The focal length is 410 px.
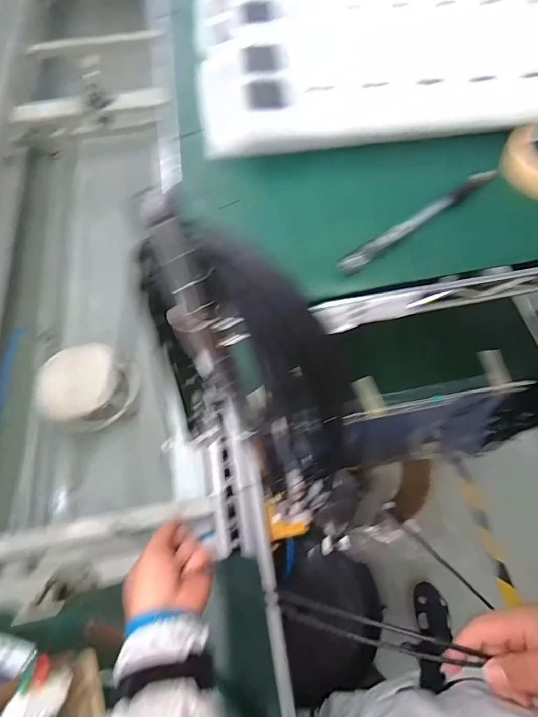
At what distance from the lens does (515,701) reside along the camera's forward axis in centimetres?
32.5

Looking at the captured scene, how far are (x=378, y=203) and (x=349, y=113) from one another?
85 millimetres

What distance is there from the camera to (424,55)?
1.164ft

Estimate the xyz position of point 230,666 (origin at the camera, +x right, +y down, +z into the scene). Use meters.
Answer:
(-0.054, 0.464, 0.623)

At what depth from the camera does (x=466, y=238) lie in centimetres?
38.9

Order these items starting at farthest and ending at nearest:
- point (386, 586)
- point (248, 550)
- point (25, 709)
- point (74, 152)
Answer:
point (74, 152)
point (386, 586)
point (248, 550)
point (25, 709)

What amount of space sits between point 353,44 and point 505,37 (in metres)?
0.141

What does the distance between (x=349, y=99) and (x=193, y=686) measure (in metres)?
0.525

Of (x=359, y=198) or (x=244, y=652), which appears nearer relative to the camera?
(x=359, y=198)

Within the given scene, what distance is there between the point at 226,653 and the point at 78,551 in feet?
2.894

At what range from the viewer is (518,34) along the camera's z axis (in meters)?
0.357

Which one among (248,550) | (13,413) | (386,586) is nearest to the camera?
(248,550)

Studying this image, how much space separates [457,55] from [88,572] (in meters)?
0.979

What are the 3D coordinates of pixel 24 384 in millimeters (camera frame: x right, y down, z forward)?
(-795, 83, 1398)

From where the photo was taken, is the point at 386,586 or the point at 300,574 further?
the point at 386,586

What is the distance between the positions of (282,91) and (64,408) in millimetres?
1318

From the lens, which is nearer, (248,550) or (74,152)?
(248,550)

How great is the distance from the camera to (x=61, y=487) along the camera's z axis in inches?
53.83

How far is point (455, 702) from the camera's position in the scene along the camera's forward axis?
1.133 feet

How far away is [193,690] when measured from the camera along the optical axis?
1.156 feet

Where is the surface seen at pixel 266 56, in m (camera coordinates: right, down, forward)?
(0.000, -0.270, 0.361)

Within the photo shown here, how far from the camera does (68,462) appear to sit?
139.7 centimetres

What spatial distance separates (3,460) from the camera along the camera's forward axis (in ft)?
4.217
